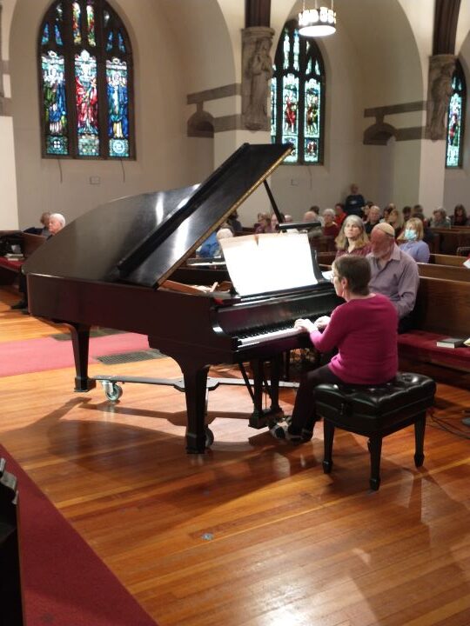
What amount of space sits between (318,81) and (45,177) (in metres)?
6.72

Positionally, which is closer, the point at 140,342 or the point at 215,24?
the point at 140,342

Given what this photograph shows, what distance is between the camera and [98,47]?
12977 millimetres

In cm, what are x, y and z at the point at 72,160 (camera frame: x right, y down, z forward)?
(-318, -299, 1300)

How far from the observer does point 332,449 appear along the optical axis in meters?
3.83

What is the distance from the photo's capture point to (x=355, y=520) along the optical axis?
3189mm

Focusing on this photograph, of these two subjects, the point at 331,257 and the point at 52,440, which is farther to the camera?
the point at 331,257

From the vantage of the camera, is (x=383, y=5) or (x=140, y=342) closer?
(x=140, y=342)

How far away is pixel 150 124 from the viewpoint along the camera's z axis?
13.6 m

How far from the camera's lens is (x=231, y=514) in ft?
10.7

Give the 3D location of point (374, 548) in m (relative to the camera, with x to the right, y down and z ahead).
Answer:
(0.62, 1.04, 2.93)

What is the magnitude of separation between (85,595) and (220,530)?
29.4 inches

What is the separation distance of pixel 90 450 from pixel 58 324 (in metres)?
4.00

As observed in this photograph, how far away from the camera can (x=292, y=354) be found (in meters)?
6.01

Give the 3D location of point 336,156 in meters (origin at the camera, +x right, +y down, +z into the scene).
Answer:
(2.40, -3.70, 15.72)

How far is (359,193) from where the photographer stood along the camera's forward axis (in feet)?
53.1

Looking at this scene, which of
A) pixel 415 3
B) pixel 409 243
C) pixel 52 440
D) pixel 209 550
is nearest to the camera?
pixel 209 550

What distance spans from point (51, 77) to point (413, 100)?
7540mm

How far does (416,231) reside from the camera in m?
6.81

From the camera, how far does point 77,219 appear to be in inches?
196

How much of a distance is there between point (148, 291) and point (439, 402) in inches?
96.0

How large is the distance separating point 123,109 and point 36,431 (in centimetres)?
1039

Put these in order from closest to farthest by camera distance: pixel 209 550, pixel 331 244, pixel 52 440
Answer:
pixel 209 550 → pixel 52 440 → pixel 331 244
